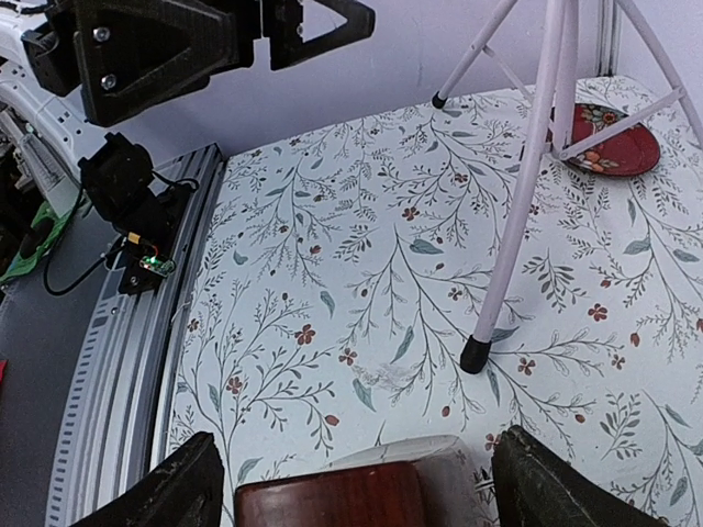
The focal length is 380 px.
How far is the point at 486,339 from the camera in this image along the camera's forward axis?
0.805 ft

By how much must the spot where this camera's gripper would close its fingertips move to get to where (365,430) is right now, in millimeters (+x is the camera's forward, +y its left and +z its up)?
(160, -7, -71)

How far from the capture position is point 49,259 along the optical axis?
0.546 m

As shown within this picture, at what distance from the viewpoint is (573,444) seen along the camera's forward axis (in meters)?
0.204

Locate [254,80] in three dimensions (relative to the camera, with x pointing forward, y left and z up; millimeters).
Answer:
(542, 159, 292)

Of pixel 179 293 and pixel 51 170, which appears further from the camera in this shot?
pixel 51 170

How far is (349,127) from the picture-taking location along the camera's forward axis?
1.730ft

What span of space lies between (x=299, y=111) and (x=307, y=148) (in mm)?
119

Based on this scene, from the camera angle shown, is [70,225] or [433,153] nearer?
[433,153]

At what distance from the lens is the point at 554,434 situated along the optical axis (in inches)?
8.40

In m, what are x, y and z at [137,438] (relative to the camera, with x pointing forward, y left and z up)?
(0.286, 0.203, -0.167)

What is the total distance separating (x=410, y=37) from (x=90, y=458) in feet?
2.258

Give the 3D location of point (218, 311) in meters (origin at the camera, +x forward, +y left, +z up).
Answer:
(0.363, 0.138, -0.051)

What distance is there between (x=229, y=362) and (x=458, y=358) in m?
0.200

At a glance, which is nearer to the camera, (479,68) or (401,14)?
(401,14)

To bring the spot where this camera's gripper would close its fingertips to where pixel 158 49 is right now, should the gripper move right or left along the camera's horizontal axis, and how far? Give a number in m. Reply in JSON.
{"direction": "left", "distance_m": 0.087}

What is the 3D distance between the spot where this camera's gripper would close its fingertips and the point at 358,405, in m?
0.183

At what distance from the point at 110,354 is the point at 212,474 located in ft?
1.234

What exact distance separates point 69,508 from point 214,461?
35.7 centimetres

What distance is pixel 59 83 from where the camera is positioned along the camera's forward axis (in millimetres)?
202

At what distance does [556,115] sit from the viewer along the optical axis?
0.294 metres

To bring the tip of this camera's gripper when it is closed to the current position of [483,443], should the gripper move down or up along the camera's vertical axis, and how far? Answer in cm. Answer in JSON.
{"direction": "down", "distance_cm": 7.2}

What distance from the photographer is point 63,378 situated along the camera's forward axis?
0.354 metres

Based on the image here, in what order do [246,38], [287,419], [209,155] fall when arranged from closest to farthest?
[246,38] → [287,419] → [209,155]

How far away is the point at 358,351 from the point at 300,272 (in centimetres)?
10.9

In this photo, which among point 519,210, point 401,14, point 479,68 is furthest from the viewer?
point 479,68

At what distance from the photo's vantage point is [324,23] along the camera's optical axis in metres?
0.480
